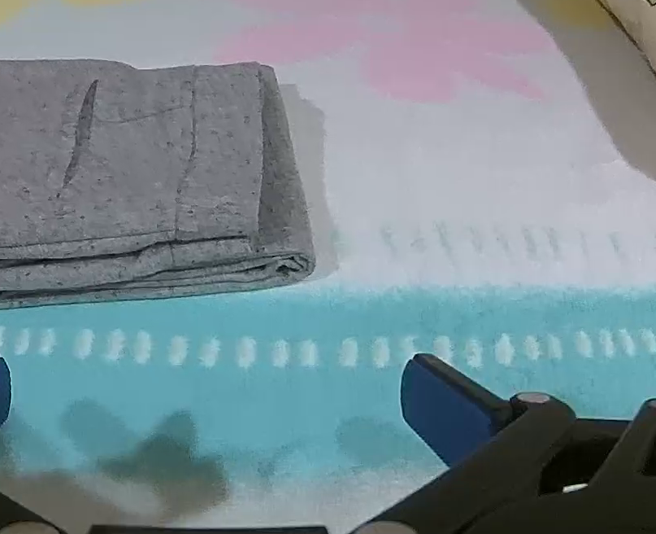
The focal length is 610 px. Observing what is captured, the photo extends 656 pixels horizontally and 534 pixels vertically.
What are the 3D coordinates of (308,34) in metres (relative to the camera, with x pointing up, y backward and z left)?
(0.187, -0.470, 0.011)

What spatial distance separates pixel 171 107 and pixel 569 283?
246 mm

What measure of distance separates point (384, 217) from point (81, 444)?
20.5 centimetres

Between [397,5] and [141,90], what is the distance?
0.29 metres

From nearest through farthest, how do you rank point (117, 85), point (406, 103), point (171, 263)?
point (171, 263), point (117, 85), point (406, 103)

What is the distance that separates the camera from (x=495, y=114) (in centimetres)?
42.9

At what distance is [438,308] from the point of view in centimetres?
31.2

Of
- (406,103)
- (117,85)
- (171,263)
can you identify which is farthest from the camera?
(406,103)

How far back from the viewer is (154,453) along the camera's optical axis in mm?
245

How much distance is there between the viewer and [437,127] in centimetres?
41.1

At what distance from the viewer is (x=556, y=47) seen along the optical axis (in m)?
0.50

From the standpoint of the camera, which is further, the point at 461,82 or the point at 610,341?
the point at 461,82

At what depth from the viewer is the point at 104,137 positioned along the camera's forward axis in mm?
308

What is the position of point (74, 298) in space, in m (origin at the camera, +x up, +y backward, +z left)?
(-0.017, -0.286, 0.126)

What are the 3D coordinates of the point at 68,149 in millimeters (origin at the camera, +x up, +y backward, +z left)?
(63, -300, 137)

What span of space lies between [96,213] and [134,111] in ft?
0.26

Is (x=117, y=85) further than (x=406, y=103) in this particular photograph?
No

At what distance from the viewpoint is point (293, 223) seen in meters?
0.31

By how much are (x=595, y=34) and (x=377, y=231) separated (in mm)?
370

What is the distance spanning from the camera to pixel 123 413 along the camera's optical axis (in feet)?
0.84

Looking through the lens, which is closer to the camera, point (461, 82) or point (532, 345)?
point (532, 345)

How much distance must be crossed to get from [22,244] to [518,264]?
0.865ft

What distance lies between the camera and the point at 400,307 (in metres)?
0.31
